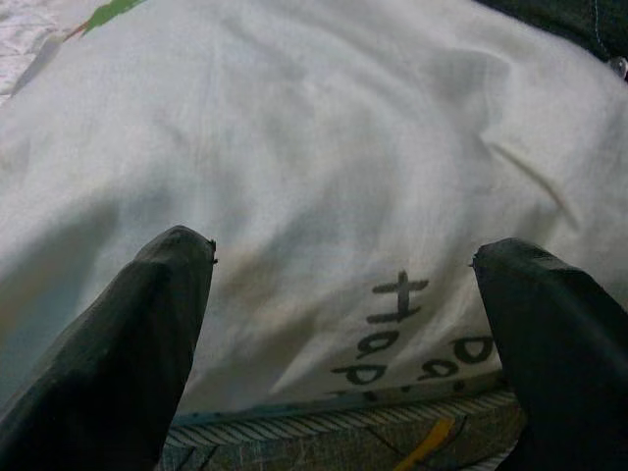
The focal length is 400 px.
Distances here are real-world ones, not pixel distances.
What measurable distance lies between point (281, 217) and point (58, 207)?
2.79 inches

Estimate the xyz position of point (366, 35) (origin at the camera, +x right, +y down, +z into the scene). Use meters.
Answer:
(0.024, -0.090, 0.181)

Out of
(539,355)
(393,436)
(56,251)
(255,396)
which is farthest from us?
(393,436)

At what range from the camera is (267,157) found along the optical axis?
138 millimetres

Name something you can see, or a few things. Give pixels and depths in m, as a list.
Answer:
- pillow (324, 157): 0.139 m

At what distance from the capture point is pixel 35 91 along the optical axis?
178 millimetres

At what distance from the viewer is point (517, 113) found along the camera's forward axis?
14.7 cm

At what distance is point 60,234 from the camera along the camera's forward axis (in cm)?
12.4

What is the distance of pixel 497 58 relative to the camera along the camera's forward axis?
0.529ft

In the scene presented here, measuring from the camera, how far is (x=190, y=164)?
0.134 meters

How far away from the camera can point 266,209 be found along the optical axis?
0.133 m

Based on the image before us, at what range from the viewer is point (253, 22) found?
185 mm

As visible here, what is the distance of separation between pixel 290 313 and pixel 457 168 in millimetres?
78

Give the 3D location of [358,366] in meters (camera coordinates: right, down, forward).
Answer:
(0.019, 0.056, 0.170)

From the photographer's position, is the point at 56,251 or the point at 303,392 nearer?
the point at 56,251

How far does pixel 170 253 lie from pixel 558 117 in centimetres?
13.9

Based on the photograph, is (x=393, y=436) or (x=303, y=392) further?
(x=393, y=436)

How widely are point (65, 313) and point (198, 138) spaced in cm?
7.3
